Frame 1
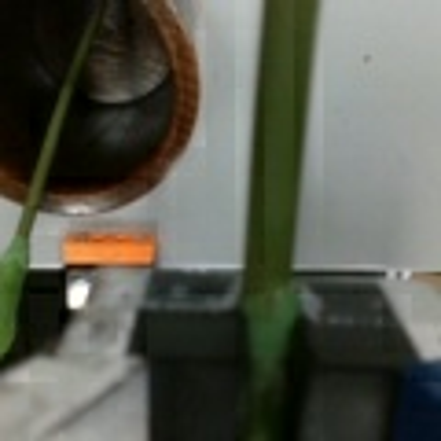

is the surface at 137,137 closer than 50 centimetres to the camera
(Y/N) Y
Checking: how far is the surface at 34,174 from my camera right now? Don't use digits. nineteen centimetres
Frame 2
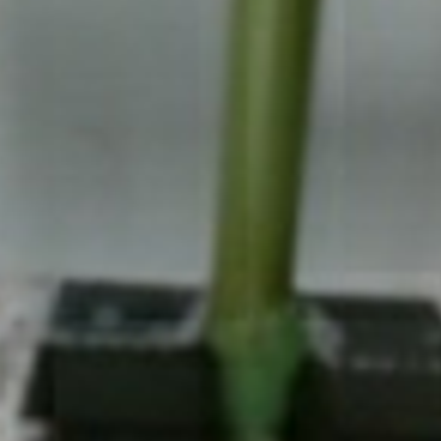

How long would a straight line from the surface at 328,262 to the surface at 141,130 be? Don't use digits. five centimetres
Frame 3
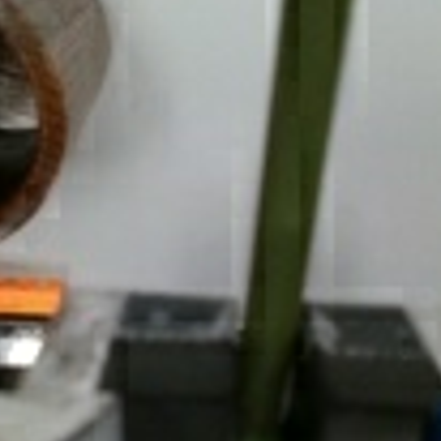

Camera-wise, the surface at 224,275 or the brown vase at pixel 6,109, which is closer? the brown vase at pixel 6,109
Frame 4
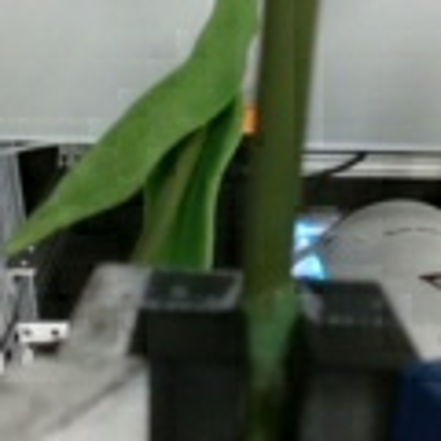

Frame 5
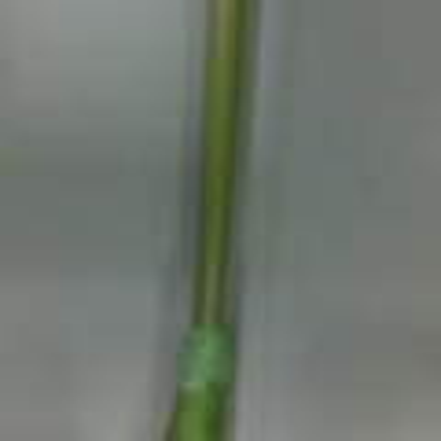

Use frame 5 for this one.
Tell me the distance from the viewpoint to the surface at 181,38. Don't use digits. eight centimetres
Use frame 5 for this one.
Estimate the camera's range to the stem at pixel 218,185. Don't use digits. eight centimetres
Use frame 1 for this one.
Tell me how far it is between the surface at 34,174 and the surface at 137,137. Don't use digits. six centimetres
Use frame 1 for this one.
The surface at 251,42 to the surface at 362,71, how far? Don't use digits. seven centimetres
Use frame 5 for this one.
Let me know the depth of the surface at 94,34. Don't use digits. eight centimetres
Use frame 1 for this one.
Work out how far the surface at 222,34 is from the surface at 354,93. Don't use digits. nine centimetres
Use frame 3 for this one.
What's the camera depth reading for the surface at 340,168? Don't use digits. thirty-six centimetres
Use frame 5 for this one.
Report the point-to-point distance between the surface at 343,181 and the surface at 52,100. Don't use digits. four centimetres
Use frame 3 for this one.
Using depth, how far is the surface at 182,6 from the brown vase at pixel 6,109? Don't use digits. ten centimetres
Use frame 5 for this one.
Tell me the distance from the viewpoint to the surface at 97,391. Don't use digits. ten centimetres
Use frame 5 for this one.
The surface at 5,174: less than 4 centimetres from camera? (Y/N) N
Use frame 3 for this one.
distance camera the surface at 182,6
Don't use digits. thirty-three centimetres
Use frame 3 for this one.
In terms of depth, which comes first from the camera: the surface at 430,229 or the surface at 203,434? the surface at 203,434
